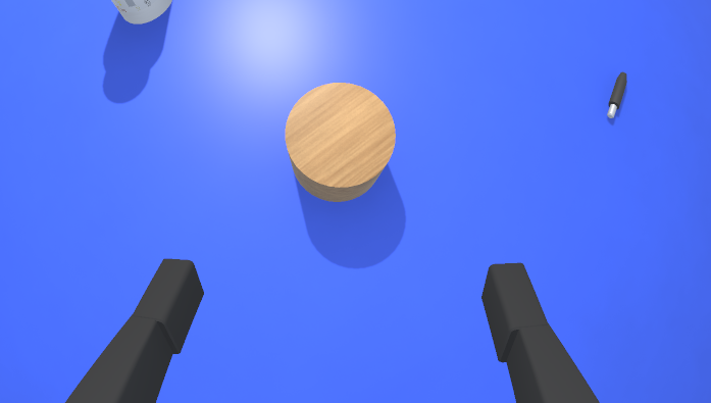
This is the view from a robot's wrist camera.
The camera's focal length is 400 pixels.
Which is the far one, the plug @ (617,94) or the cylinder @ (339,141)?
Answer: The plug.
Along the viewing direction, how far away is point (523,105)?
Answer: Approximately 246 millimetres.
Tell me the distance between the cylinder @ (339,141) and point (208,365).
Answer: Approximately 143 millimetres.
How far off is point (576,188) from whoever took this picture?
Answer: Approximately 241 millimetres.
